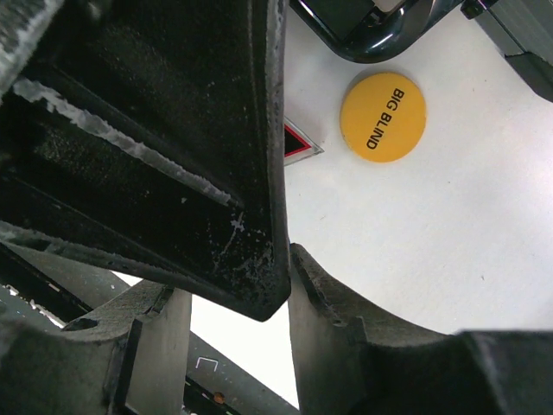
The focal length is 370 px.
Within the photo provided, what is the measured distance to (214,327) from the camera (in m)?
0.217

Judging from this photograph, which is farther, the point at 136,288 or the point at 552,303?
the point at 552,303

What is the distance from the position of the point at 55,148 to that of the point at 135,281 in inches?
6.35

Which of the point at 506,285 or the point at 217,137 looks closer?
the point at 217,137

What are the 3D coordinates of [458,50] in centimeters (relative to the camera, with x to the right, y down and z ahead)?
(9.8, -8.5, 20.9)

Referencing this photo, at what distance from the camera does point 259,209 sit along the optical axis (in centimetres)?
8.3

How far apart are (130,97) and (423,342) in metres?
0.059

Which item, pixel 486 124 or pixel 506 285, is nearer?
pixel 486 124

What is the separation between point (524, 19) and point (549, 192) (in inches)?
4.32

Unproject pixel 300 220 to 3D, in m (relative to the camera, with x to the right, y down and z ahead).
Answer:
(0.013, 0.008, 0.214)

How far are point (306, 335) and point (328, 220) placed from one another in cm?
12.7

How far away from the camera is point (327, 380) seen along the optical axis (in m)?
0.073

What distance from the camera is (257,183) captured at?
0.080m

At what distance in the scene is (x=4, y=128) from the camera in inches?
2.26

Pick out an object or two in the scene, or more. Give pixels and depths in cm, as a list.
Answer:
- yellow BIG BLIND button [383,117]: 20.6 cm

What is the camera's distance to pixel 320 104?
203 millimetres

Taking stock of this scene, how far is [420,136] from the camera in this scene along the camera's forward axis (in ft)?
0.695

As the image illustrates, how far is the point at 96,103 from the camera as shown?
6.0 cm
